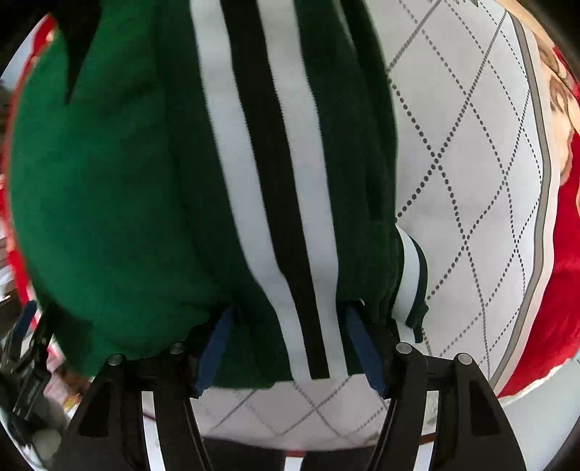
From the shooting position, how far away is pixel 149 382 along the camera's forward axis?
0.178ft

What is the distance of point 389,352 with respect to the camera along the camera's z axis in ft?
0.221

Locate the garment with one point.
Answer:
(119,188)

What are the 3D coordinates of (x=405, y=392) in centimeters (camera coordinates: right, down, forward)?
(3.3, 4.3, 4.9)

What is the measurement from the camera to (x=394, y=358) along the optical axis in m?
0.065

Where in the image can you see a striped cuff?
(409, 286)

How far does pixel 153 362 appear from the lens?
6.3 centimetres

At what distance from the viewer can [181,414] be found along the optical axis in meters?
0.041

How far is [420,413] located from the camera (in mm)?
39

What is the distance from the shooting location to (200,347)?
70mm

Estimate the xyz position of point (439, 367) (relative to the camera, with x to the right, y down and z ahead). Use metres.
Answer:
(0.055, 0.045, 0.060)

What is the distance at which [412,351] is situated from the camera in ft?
0.213
